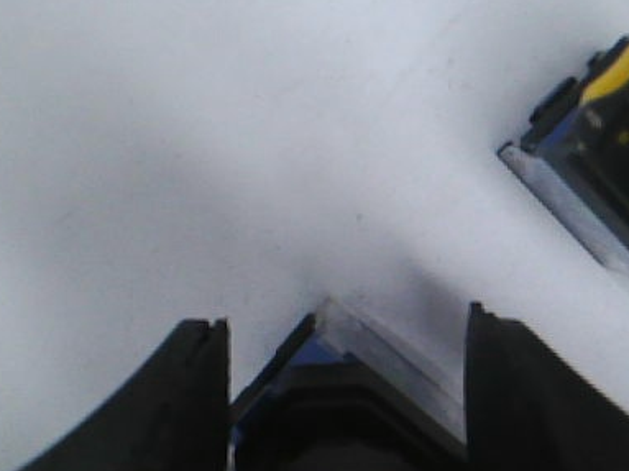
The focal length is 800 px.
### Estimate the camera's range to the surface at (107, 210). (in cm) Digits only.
15

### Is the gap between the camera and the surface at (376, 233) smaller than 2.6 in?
No

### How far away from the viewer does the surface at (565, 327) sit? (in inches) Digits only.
6

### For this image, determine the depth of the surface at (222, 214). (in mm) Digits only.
150

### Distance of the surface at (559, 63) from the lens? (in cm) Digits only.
15

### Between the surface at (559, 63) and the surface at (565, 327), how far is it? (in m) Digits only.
0.05

